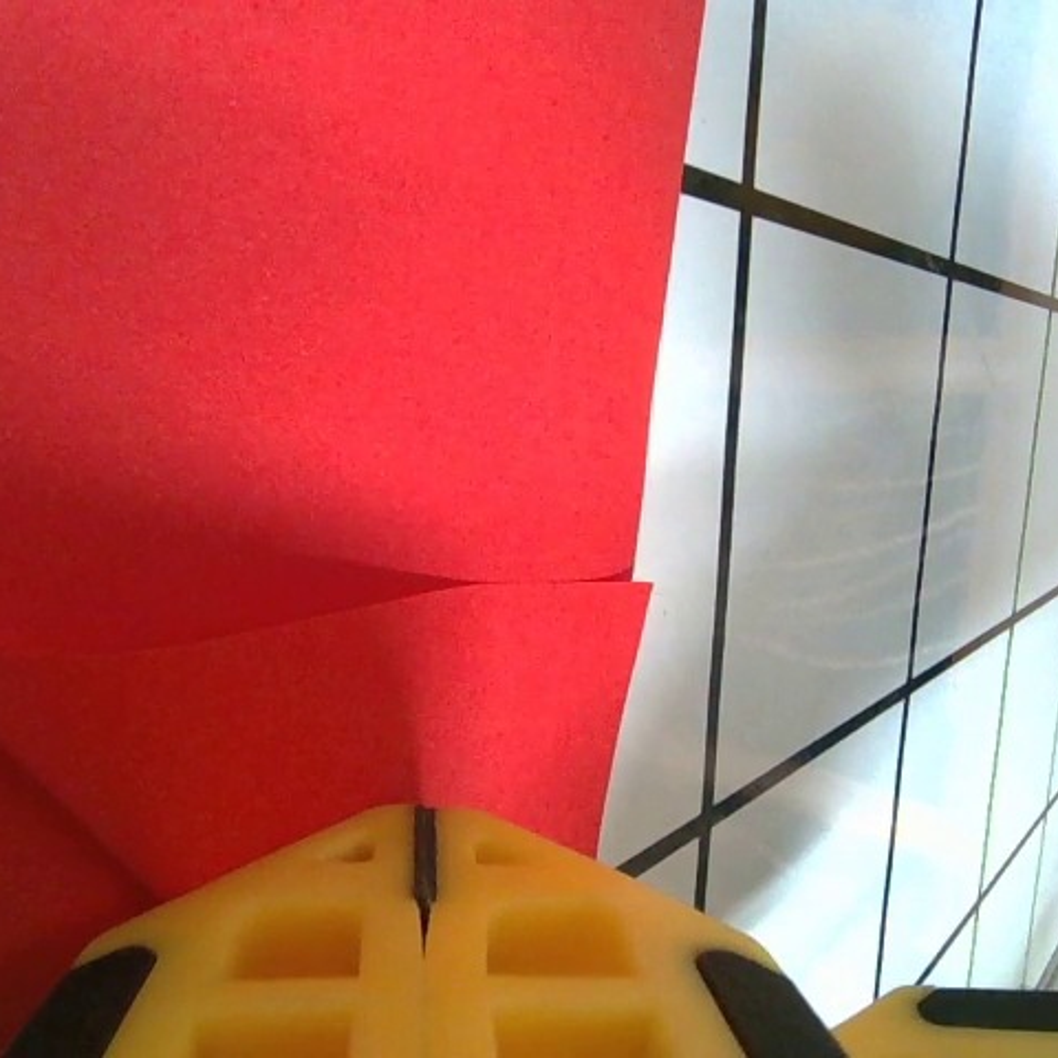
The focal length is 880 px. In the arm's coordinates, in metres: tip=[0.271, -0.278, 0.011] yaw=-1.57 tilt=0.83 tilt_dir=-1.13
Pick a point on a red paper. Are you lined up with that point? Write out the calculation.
Red paper: pixel (199, 342)
Spot straight below the gripper: (405, 841)
Offset right in the picture ≈ -0.023 m
Offset up in the picture ≈ 0.053 m
Picture right, in the arm's axes = (cos(yaw), sin(yaw)) = (cos(-1.57), sin(-1.57)) = (0.001, -1.000)
Picture up, in the arm's axes = (-sin(yaw), cos(yaw)) = (1.000, 0.001)
Move = offset right × picture right + offset up × picture up = -0.023 × (0.001, -1.000) + 0.053 × (1.000, 0.001) = (0.053, 0.023) m
Target = tip + move = (0.271, -0.278) + (0.053, 0.023) = (0.324, -0.255) m
Length of the move = √(0.053² + 0.023²) = 0.058 m
Lined up (within 0.02 m)? 0.058 ≥ 0.02, so no
